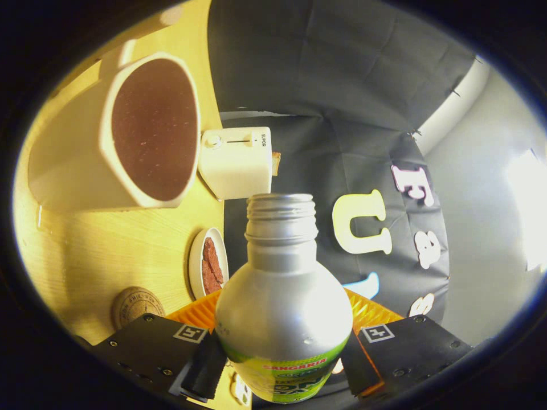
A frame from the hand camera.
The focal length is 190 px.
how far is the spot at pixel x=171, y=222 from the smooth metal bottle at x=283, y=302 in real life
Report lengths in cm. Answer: Estimated: 26.1 cm.
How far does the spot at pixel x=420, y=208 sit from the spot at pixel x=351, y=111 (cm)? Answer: Straight line: 77.4 cm.
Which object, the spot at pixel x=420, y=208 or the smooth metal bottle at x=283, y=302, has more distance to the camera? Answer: The spot at pixel x=420, y=208 lies farther out.
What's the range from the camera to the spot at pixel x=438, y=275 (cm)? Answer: Roughly 70.4 cm.
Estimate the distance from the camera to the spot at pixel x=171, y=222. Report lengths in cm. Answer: Depth: 26.5 cm.
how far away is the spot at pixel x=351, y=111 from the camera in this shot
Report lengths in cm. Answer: Close to 92.8 cm.
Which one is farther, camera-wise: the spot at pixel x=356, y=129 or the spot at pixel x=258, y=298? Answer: The spot at pixel x=356, y=129 lies farther out.
